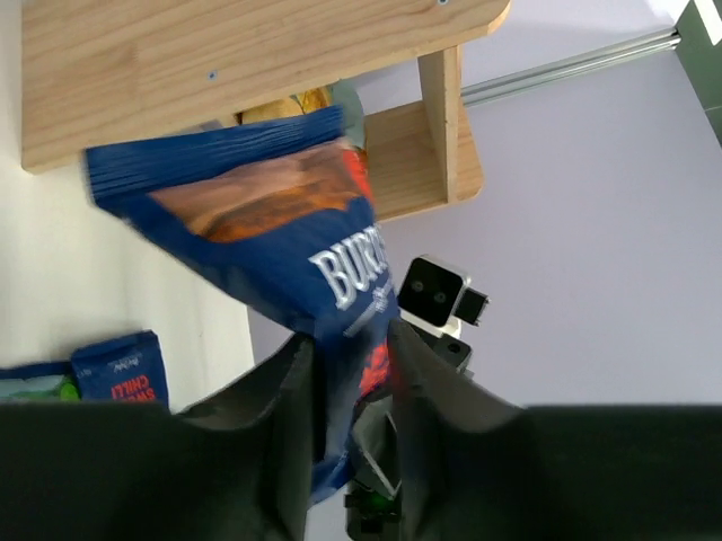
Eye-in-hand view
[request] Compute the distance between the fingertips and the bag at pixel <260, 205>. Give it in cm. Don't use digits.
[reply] Five centimetres
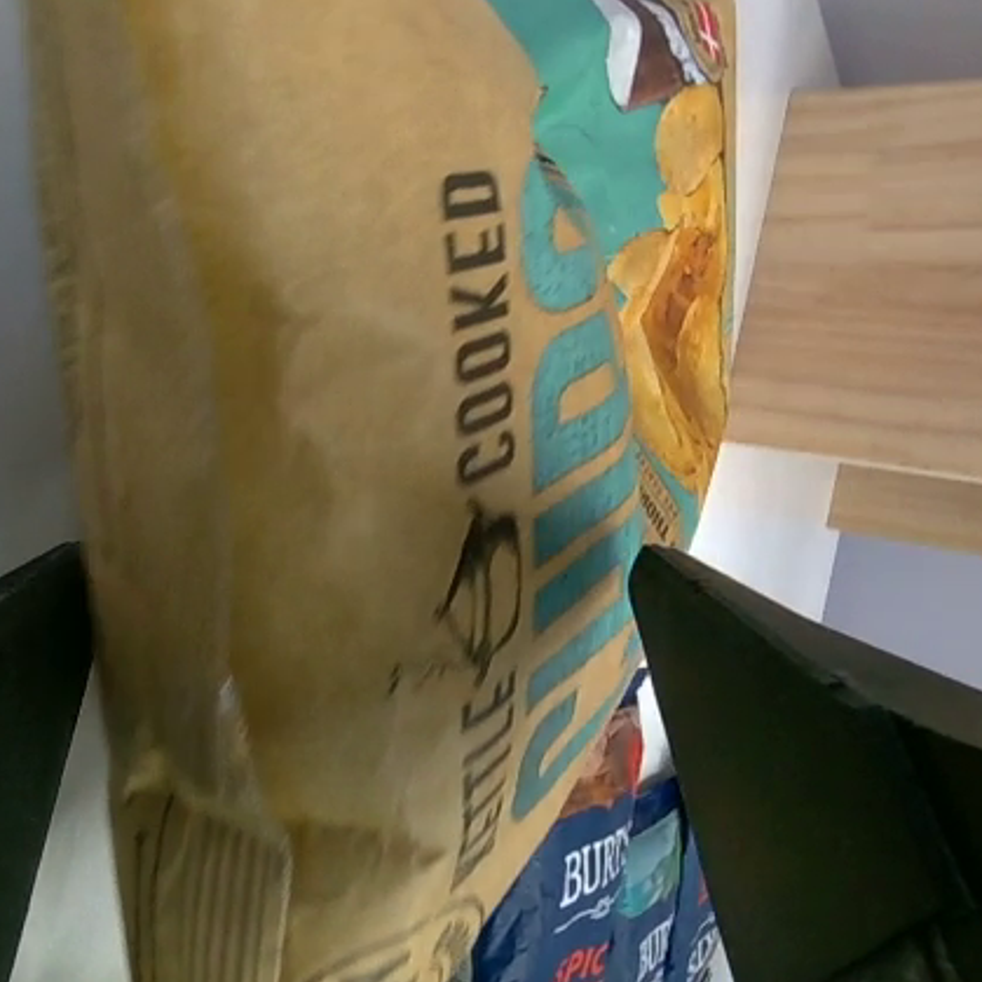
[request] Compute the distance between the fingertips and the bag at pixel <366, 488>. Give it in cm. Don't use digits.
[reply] Five centimetres
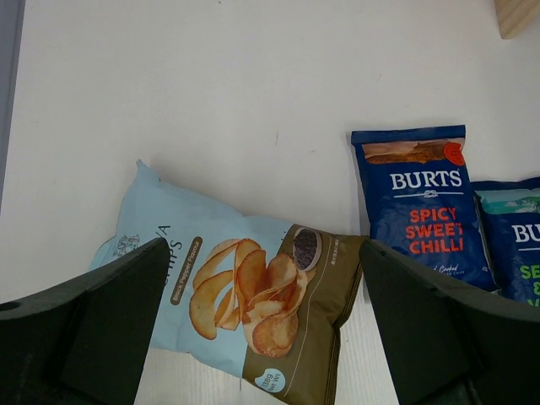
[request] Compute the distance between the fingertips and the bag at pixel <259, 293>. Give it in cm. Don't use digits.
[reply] Fifteen centimetres
